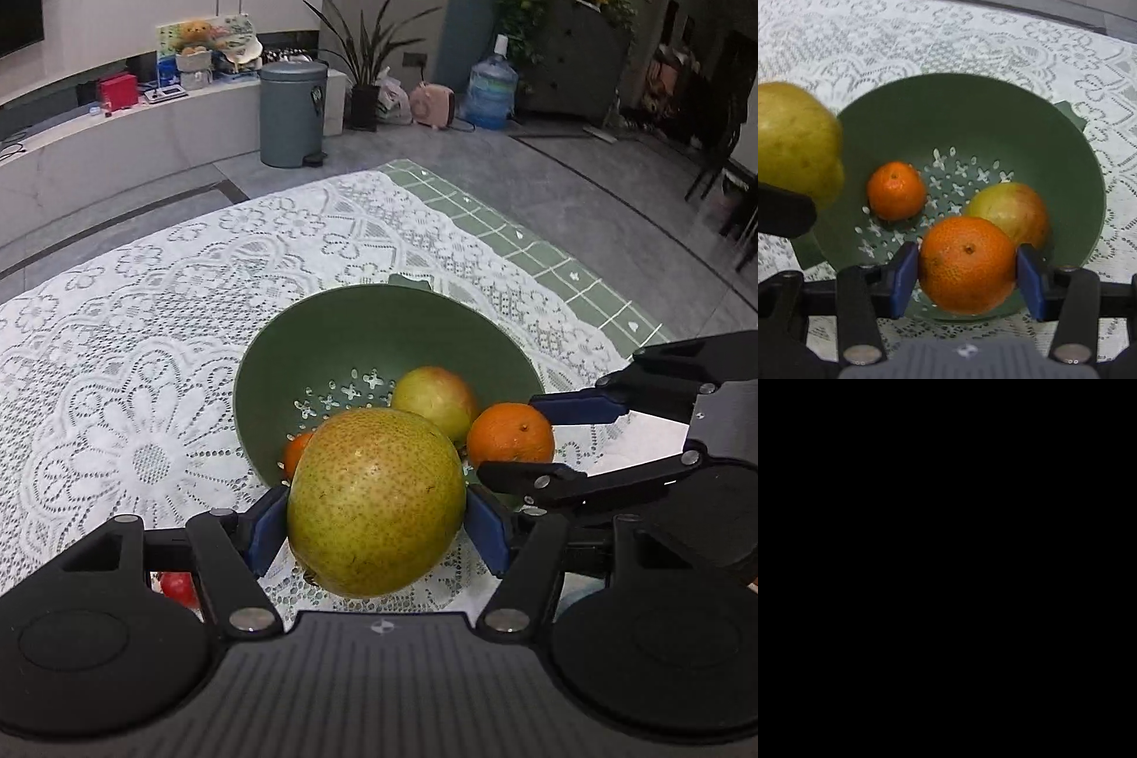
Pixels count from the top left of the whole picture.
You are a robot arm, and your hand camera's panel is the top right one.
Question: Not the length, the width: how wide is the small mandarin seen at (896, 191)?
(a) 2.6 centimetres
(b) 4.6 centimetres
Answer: b

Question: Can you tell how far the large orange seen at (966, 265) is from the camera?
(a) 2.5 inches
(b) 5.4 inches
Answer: b

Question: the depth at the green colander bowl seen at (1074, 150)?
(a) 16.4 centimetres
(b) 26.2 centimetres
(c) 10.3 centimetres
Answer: b

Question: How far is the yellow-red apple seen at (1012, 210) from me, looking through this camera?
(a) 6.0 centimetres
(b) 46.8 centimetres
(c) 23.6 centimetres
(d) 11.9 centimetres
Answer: c

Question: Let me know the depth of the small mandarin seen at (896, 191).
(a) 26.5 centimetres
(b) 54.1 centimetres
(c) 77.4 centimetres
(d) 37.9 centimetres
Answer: a

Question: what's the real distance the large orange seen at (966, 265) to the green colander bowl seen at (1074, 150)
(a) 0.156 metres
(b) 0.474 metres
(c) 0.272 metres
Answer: a

